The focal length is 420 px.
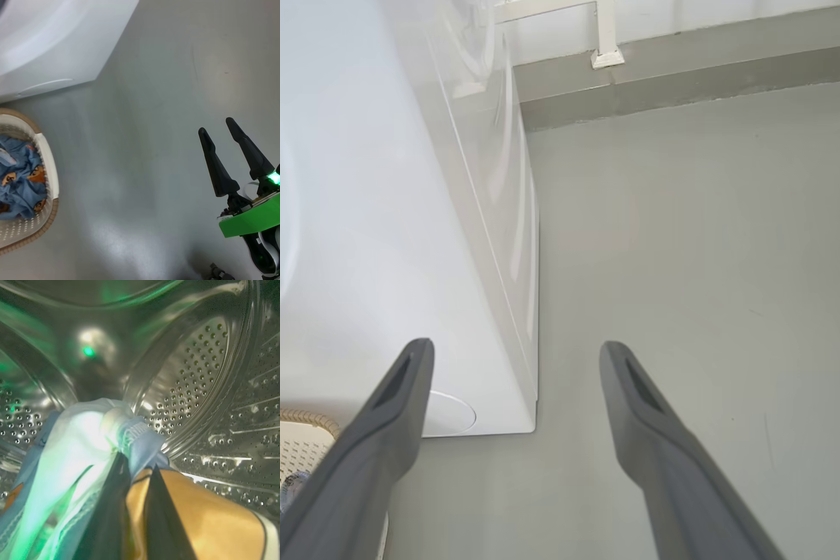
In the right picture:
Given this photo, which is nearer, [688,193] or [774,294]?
[774,294]

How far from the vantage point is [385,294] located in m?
0.279

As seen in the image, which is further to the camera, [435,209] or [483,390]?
[483,390]

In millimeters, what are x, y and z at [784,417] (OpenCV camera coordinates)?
(222, 138, 449)

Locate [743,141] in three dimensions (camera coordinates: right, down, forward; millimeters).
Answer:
(332, -252, 818)

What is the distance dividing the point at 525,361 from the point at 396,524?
219 mm

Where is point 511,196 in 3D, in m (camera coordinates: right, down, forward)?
(-0.050, -0.085, 0.431)

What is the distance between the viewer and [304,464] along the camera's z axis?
41.8cm

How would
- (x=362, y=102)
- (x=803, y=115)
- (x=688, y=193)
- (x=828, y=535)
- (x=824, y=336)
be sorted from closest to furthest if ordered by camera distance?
(x=362, y=102), (x=828, y=535), (x=824, y=336), (x=688, y=193), (x=803, y=115)

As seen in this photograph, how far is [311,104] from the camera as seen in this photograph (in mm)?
184

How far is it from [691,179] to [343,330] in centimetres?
63.1

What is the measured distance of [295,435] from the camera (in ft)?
1.251

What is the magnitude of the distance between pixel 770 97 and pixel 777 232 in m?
0.438

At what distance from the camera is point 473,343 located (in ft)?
1.061

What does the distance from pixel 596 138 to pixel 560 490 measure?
704 mm

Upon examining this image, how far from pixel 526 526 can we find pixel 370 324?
9.96 inches

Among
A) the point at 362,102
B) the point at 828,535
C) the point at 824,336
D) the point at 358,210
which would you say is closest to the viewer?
the point at 362,102

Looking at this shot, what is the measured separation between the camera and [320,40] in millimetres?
165

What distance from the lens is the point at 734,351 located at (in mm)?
511

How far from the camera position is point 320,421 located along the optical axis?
35.0cm

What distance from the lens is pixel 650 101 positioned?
0.942 metres

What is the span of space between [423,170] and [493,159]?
5.77 inches
